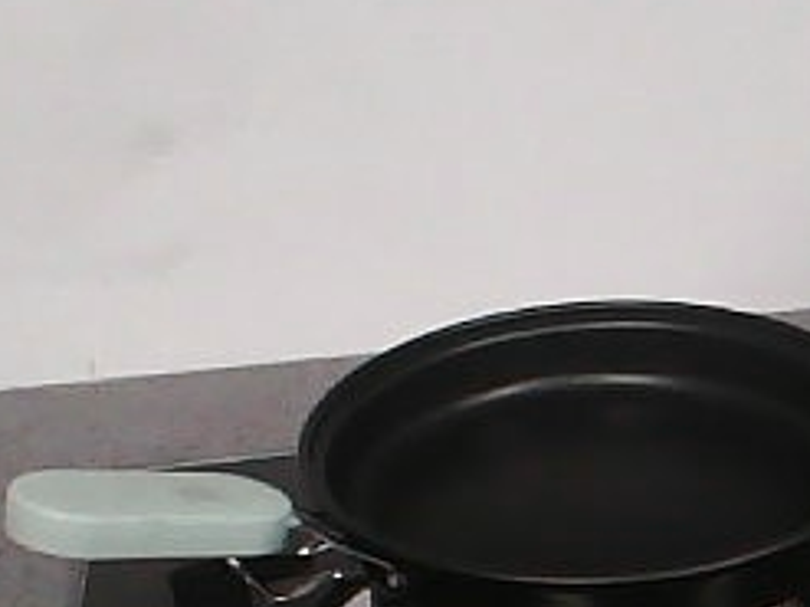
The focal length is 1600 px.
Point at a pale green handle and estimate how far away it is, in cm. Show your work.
Position in the image: (57, 513)
Edges: (4, 515), (293, 515)
Apparent size = 293 - 4 = 289 px
True size: about 6.5 cm
Depth = focal length * true size / apparent size = 1600 * 6.5 / 289 = 36.0 cm
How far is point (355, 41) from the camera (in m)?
0.65
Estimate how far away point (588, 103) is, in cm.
68.2
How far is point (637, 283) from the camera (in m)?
0.73
